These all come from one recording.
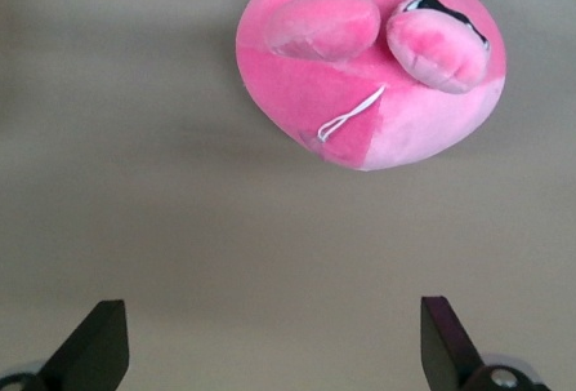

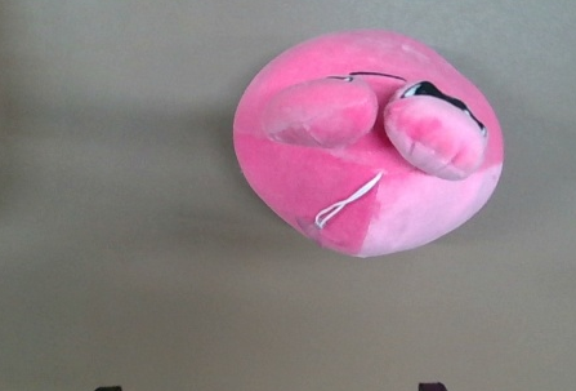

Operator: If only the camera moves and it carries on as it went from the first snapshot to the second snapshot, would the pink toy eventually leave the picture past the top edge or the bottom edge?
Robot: The bottom edge.
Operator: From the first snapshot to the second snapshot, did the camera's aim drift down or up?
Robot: Up.
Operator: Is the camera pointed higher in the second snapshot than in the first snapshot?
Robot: Yes.
